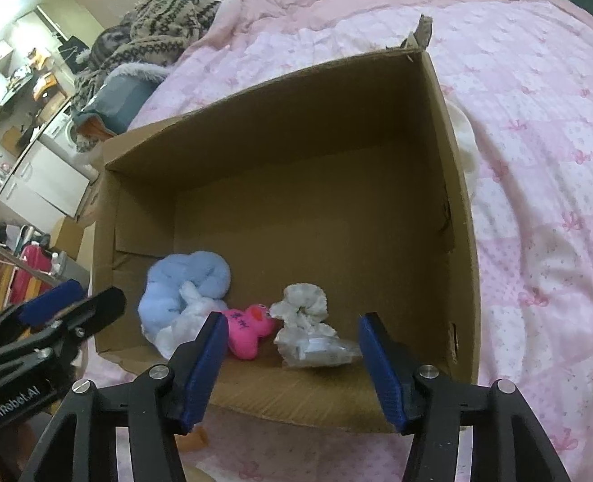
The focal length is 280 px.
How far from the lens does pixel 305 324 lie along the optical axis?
189 mm

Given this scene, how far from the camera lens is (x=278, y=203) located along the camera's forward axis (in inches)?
9.69

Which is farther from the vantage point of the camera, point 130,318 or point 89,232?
point 89,232

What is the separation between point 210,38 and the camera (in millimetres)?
662

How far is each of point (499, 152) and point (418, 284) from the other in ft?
0.568

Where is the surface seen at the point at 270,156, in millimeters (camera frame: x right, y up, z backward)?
(-23, 74, -236)

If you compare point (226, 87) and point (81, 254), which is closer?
point (226, 87)

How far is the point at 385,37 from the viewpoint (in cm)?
42.2

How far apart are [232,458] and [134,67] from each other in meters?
0.763

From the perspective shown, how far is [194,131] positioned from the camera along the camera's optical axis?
0.186 meters

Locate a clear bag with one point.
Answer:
[320, 348]

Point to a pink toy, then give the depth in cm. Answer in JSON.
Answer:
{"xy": [248, 328], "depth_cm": 20.3}

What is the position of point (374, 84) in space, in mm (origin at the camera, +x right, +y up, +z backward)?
(45, 92, -138)

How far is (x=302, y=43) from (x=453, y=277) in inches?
28.02

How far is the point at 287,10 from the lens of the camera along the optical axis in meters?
0.865

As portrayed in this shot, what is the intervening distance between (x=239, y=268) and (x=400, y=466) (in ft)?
0.705

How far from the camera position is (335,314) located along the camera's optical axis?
20.8 centimetres

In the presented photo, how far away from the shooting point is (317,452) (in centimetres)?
16.4

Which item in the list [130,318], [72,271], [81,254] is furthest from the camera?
[81,254]
